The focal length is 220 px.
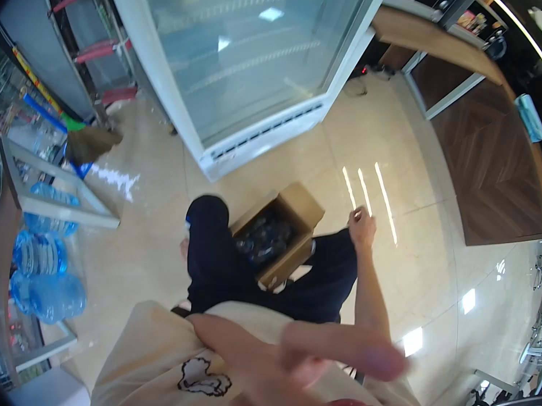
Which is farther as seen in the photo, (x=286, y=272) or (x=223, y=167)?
(x=223, y=167)

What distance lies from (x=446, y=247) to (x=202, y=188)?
157.3 cm

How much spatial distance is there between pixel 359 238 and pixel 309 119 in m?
0.588

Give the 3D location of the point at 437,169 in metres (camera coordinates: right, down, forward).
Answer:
(1.147, -0.229, 1.207)

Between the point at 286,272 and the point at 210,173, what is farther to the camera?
the point at 210,173

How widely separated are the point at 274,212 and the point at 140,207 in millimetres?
651

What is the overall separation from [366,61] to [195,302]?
171.9 centimetres

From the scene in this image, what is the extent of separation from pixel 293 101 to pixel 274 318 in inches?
28.89

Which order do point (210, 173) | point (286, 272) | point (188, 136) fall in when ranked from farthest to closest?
point (210, 173) → point (286, 272) → point (188, 136)

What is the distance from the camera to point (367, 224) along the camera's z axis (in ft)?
1.900

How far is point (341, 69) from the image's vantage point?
67.0cm

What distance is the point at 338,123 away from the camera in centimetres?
120.6

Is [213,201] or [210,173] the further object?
[210,173]

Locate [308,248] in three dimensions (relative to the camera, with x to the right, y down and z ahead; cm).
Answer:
(12.3, 15.3, 73.0)

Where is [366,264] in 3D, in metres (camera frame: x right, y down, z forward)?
(0.237, 0.155, 0.503)

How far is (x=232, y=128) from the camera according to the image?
764 mm

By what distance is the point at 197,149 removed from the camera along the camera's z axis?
66.2cm

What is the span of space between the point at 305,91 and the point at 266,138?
0.242 m

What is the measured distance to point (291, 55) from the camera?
0.721 meters

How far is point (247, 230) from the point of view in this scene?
912mm

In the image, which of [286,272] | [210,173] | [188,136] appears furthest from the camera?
[210,173]

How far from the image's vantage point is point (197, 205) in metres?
0.698

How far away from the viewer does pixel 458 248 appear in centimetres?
111.2
